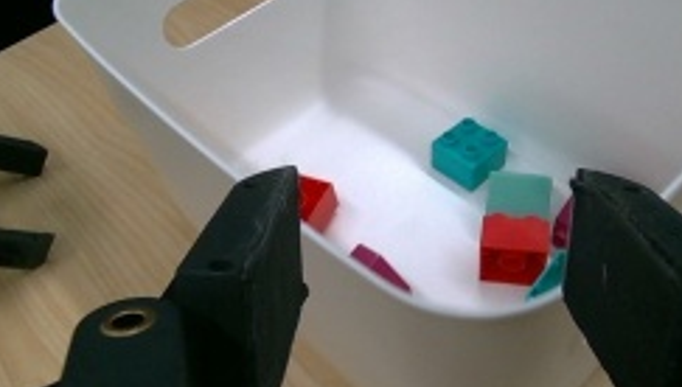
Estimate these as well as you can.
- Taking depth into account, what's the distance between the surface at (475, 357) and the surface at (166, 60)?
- 245 millimetres.
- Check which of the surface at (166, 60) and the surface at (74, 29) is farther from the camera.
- The surface at (166, 60).
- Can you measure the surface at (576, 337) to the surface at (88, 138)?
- 373 millimetres.
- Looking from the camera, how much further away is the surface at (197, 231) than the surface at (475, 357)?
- 214 millimetres.
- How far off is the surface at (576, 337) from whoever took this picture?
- 174 millimetres.
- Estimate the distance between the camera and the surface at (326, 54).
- 400 millimetres.
